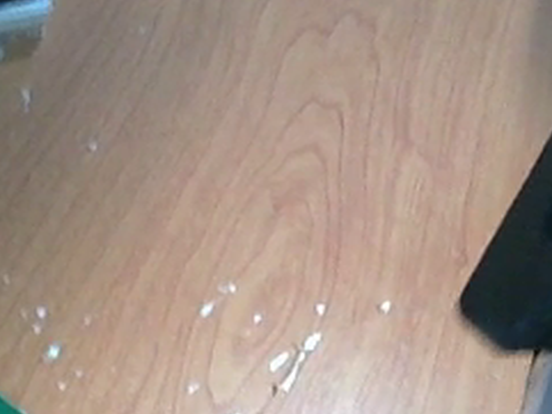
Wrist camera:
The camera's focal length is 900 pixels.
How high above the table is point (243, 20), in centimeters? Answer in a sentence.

Its height is 0.0 cm.

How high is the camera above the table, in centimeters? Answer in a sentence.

The camera is at 31.2 cm.

